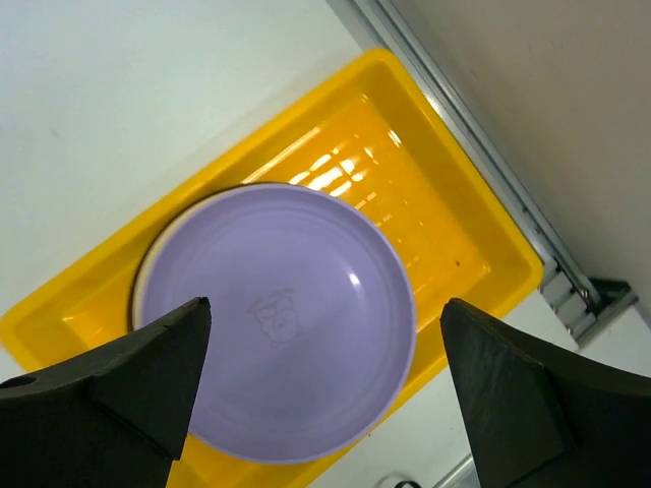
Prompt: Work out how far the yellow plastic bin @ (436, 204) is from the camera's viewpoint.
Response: 384 millimeters

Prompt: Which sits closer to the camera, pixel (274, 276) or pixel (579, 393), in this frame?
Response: pixel (579, 393)

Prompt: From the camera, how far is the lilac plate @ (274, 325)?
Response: 291 millimeters

